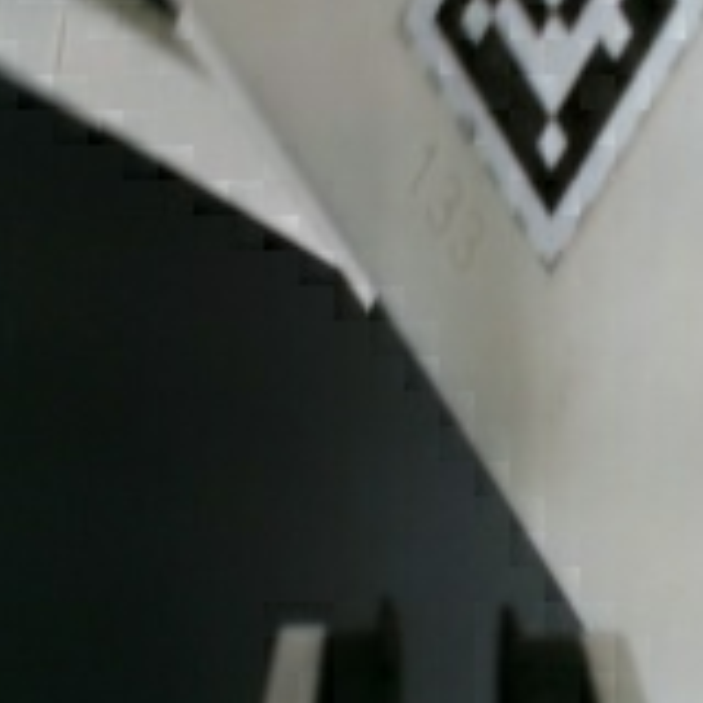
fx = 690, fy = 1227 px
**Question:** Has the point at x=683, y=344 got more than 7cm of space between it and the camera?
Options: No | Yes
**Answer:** Yes

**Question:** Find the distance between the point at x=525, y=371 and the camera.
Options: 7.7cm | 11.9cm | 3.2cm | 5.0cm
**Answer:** 11.9cm

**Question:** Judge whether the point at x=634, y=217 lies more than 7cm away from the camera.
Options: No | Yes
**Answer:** Yes

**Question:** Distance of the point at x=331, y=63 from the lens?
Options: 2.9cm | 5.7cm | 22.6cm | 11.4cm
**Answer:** 11.4cm

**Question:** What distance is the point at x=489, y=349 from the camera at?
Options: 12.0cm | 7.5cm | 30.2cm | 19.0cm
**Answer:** 12.0cm

